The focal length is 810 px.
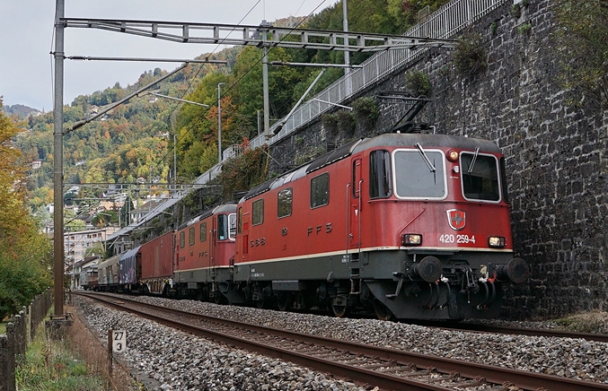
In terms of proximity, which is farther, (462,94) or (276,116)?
(276,116)

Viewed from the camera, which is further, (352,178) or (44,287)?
(44,287)

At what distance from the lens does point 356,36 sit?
2061 cm

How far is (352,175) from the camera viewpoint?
1498 centimetres

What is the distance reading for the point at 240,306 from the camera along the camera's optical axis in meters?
25.4

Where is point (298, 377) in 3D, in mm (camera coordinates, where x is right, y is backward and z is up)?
(-60, -8482, -1891)

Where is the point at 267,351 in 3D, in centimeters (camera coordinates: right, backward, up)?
(-51, -1128, -216)

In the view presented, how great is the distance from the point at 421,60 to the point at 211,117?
4601cm

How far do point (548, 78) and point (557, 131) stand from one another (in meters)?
1.20

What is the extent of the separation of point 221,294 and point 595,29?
54.9 ft

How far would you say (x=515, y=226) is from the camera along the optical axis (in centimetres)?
1922

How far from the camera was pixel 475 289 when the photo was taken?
1385 centimetres

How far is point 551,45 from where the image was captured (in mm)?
17549

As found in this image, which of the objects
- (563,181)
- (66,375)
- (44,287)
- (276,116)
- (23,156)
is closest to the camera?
(66,375)

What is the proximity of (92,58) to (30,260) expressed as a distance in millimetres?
12132

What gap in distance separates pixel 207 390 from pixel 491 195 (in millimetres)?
7721

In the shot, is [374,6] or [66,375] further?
[374,6]

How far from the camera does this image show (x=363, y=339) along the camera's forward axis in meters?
12.8

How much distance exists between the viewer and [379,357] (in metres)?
10.2

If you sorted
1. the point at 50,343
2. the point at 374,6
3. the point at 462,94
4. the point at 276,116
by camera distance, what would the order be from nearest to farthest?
1. the point at 50,343
2. the point at 462,94
3. the point at 374,6
4. the point at 276,116

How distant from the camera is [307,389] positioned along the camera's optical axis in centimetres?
774

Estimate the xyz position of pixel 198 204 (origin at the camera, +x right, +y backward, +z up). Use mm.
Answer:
(-6173, -47231, -494)

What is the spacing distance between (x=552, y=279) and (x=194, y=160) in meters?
60.4
